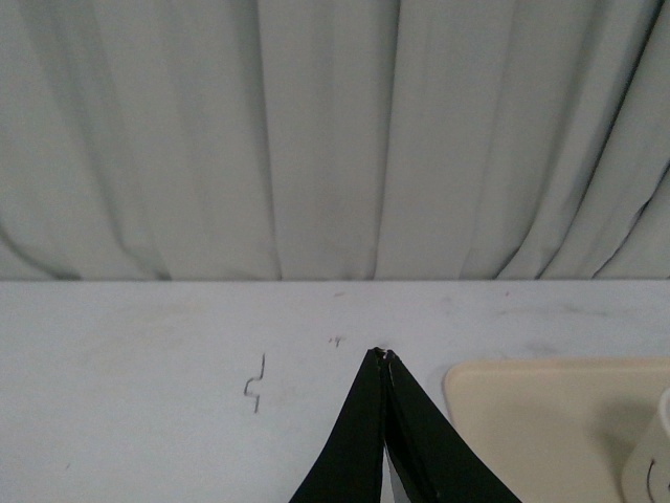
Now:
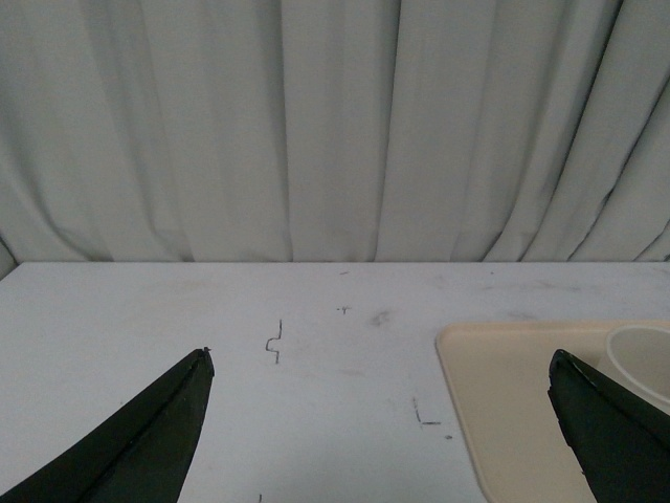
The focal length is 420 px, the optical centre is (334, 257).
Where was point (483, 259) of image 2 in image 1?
[496, 276]
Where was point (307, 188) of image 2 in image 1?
[294, 200]
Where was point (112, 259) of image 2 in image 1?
[80, 277]
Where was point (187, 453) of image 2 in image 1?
on the gripper
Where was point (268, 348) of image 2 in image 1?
[247, 392]
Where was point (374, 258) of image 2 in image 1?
[373, 276]
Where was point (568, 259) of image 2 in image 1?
[594, 276]
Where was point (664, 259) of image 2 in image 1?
out of view
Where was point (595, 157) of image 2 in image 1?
[632, 164]
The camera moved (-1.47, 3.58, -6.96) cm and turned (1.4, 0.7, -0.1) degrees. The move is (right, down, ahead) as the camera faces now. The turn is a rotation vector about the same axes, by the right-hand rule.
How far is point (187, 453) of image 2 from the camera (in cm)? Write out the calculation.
Same point in image 1: it moves with the camera, so can't triangulate
Depth by eye: about 8.8 cm
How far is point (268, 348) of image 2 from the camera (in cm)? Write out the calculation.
Same point in image 1: (247, 392)
Lens distortion: small
Without the rotation = (247, 392) rotated by (-1.4, -0.7, 0.1) degrees = (241, 404)
Disparity in y = 404 - 348 = 56 px
Pixels from centre = 404 - 257 = 147 px
Depth = (focal length * move down - pixels from centre * move ahead) / disparity = (420 * 3.58 - 147 * (-6.96)) / 56 = (1503.6 - (-1023.12)) / 56 = 2526.72 / 56 = 45.1 cm
